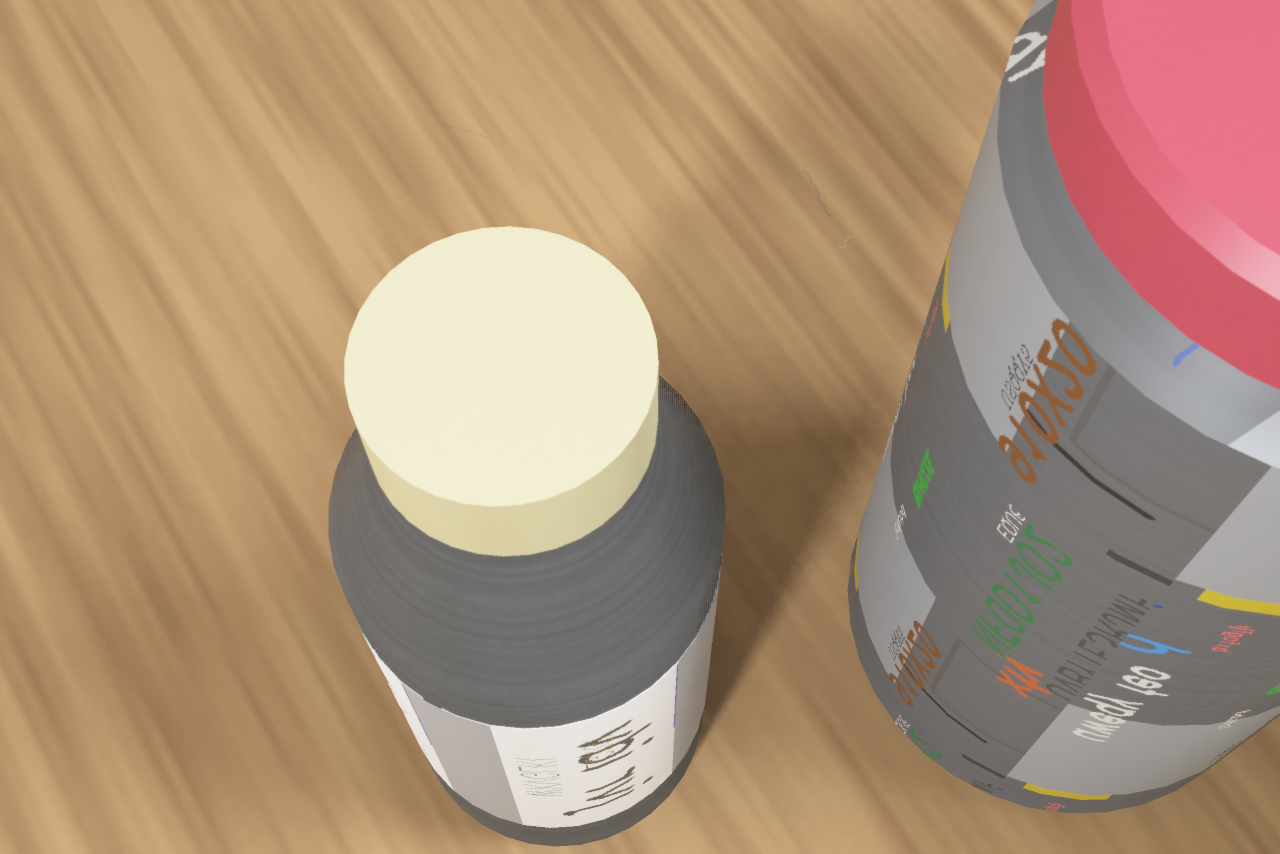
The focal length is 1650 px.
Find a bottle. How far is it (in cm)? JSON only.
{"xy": [529, 532], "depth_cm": 15.7}
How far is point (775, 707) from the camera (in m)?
0.266
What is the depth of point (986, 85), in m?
0.317
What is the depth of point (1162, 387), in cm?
14.1
